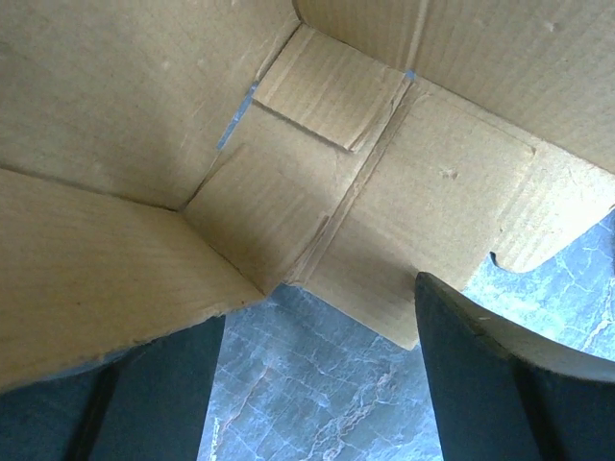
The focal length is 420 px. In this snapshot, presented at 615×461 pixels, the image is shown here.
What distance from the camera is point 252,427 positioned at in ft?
0.524

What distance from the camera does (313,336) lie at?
0.521 feet

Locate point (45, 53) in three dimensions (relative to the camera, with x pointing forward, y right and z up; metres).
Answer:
(0.086, -0.053, 0.036)

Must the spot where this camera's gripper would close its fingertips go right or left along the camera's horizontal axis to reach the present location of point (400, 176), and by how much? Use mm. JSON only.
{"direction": "right", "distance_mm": 31}

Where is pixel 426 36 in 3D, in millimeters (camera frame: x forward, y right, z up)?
(126, 37, 60)

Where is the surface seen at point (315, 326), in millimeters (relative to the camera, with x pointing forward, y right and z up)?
(159, 3, -37)

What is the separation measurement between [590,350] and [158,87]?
17.4 cm

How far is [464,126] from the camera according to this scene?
150 mm

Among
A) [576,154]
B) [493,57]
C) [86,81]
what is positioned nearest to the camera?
[86,81]

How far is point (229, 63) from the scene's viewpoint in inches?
5.49

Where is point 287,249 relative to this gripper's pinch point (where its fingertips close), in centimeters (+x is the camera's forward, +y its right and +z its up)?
(0.9, -1.2, 1.2)

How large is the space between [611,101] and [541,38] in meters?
0.028

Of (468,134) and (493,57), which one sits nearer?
(493,57)

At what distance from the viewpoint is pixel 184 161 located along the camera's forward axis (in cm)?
14.8

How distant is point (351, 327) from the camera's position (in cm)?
15.8

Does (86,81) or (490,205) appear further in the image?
(490,205)

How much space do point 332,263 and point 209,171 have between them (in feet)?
0.197

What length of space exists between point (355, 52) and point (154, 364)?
0.129 meters

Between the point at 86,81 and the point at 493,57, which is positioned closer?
the point at 86,81

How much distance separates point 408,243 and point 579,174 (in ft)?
0.215

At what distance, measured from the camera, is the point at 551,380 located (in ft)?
0.196

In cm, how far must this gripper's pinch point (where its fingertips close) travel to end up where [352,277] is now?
1.5

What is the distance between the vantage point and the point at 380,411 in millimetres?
156

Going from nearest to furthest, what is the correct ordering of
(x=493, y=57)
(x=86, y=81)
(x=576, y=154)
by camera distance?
(x=86, y=81)
(x=493, y=57)
(x=576, y=154)

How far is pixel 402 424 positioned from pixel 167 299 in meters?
0.104

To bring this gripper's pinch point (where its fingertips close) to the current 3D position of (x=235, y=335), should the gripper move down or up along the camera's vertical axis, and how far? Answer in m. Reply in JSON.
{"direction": "down", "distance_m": 0.021}

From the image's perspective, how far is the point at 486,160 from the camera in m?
0.149
